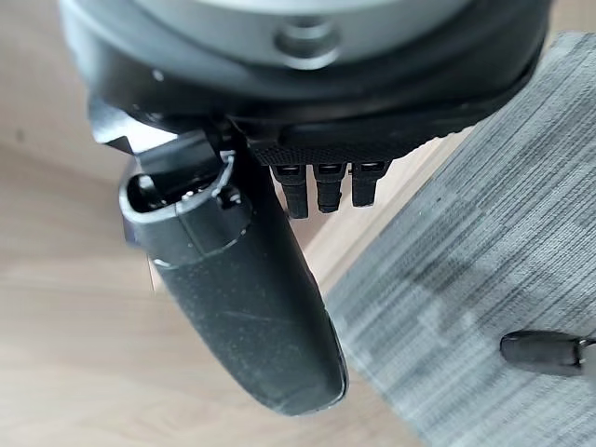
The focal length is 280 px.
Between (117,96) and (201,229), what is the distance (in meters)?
0.029

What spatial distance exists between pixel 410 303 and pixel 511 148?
14.69 inches

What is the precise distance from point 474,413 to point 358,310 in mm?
285

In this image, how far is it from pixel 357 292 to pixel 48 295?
59.2 cm

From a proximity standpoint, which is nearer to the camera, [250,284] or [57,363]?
[250,284]

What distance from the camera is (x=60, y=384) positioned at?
1.166 ft

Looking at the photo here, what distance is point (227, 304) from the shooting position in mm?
74

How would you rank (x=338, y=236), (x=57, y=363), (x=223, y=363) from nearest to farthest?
(x=223, y=363) < (x=57, y=363) < (x=338, y=236)

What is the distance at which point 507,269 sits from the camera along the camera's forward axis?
52.7 centimetres

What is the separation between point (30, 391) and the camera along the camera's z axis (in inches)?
13.09

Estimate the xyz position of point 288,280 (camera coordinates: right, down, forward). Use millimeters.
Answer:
(-3, 14, 80)

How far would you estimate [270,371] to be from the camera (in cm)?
8.7

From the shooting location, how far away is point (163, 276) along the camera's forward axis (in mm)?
70

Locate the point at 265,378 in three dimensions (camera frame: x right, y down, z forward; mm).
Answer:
(-10, 46, 88)

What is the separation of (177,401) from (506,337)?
57.0 cm

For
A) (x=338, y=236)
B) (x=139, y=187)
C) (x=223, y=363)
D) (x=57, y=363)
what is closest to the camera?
(x=139, y=187)

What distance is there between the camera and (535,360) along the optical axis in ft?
1.522

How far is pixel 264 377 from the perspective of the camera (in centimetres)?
8.8

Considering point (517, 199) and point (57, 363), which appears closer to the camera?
point (57, 363)

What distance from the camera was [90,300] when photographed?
0.434 m

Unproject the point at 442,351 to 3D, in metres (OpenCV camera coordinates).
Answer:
(0.292, 0.240, 0.566)

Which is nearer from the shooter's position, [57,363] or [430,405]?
[57,363]

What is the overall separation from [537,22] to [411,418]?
70.2 centimetres
